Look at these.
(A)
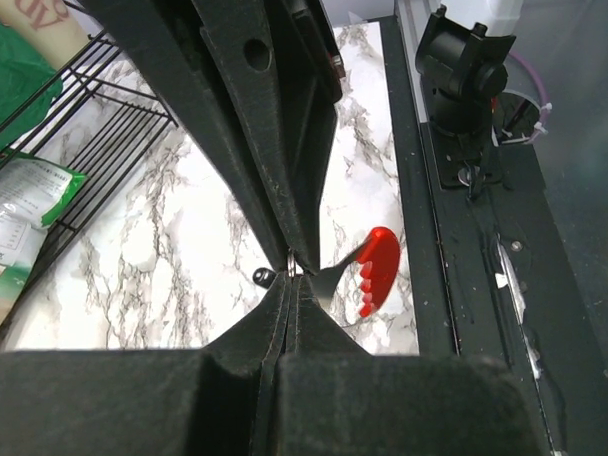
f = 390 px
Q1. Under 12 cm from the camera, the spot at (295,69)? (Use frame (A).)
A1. no

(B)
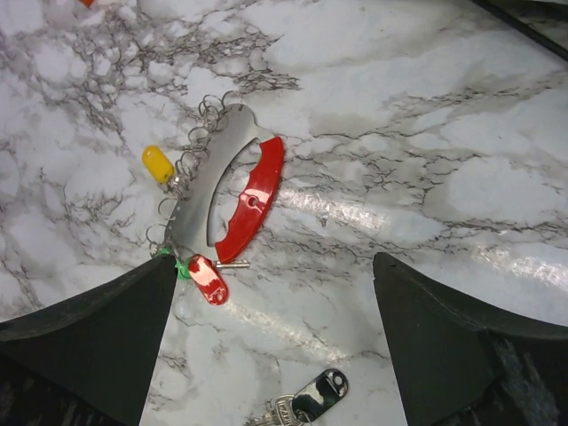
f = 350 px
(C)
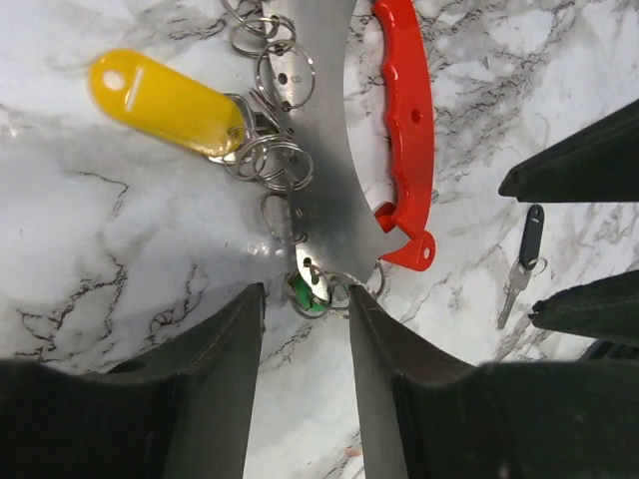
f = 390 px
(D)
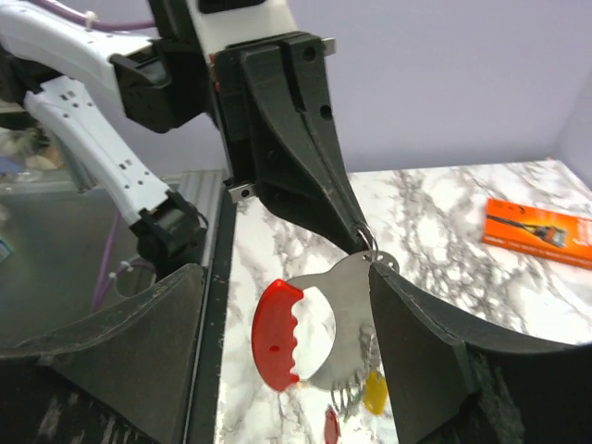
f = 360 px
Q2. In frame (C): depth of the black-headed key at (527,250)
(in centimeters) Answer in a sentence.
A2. The black-headed key at (527,250) sits about 27.9 cm away.

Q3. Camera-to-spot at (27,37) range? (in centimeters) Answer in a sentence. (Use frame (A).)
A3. The camera is 42.8 cm from the spot at (27,37).

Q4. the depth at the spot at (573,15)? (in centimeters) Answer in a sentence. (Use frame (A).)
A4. It's roughly 56.5 cm from the lens.

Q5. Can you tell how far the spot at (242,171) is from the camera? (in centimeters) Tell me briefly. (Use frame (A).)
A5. About 14.0 cm.

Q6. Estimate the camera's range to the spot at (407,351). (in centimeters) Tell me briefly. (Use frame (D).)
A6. Depth: 9.7 cm.

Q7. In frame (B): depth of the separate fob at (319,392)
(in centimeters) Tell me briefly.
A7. Approximately 25.6 cm.

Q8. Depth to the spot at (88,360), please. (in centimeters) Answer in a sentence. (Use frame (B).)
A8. The camera is 8.4 cm from the spot at (88,360).

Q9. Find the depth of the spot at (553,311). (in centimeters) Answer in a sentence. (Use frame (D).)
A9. The spot at (553,311) sits about 52.2 cm away.

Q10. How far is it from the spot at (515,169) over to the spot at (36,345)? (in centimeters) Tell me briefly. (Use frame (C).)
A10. Just about 15.9 cm.

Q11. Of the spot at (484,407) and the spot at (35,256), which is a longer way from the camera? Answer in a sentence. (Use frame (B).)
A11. The spot at (35,256) is deeper.

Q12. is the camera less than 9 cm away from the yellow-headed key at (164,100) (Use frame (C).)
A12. no

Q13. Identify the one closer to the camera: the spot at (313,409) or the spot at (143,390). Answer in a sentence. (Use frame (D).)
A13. The spot at (143,390) is in front.

